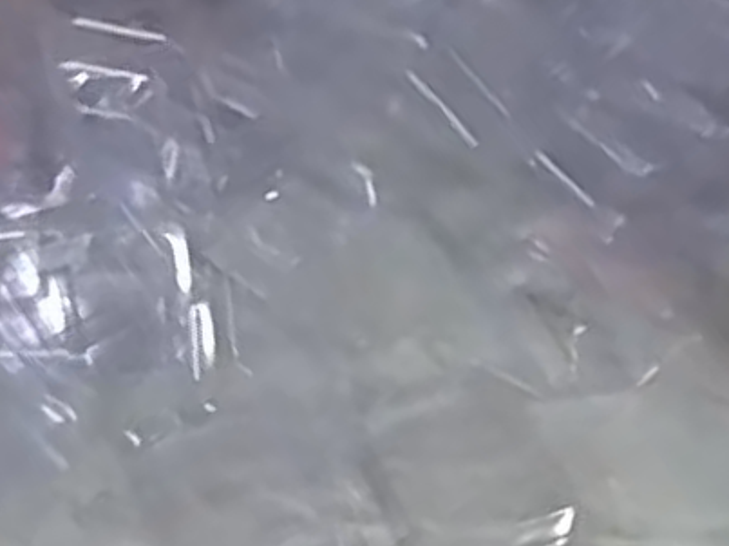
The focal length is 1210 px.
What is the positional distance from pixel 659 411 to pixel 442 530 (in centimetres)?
11.0

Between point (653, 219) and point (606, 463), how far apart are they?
12.5 centimetres

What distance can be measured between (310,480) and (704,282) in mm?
199

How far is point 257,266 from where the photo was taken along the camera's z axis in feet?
1.738

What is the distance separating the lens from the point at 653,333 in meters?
0.537

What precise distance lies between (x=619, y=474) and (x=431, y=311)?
101mm

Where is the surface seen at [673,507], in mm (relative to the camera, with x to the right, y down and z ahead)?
(118, 91, 488)

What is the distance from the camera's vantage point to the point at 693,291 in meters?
0.551

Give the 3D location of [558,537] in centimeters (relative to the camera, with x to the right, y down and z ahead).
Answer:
(7.2, 10.1, 47.0)

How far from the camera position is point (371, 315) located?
20.60 inches

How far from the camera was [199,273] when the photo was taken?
1.692ft

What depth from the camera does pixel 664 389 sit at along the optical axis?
52.1cm

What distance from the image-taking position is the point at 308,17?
1.877ft

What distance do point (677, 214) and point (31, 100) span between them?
28.9 centimetres

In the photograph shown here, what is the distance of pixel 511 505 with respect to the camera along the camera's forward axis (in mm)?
477

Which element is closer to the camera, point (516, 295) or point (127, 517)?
point (127, 517)

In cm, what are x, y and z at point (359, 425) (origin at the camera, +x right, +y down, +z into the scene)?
(-0.2, 6.1, 48.9)

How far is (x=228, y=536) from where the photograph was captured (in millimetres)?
446

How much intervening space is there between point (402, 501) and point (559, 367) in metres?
0.096
